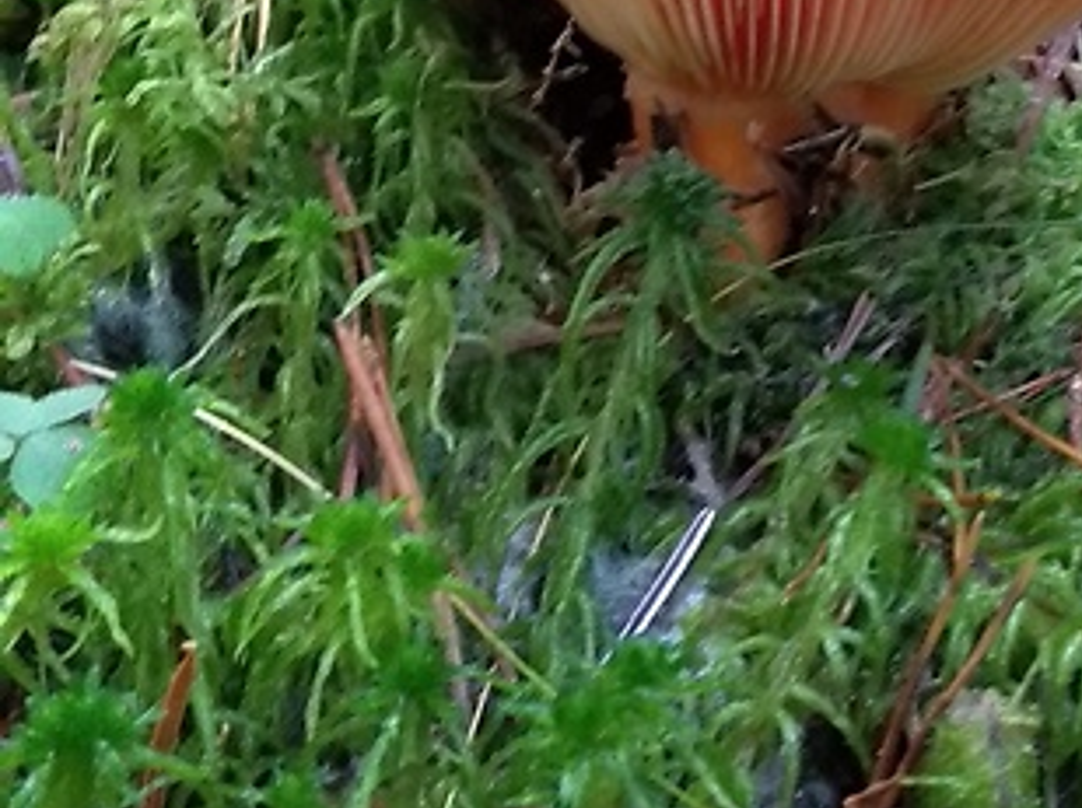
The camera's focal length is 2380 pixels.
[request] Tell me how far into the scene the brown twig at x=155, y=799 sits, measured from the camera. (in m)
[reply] About 0.203 metres.
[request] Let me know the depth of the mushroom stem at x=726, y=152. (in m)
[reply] I'd estimate 0.248 metres.
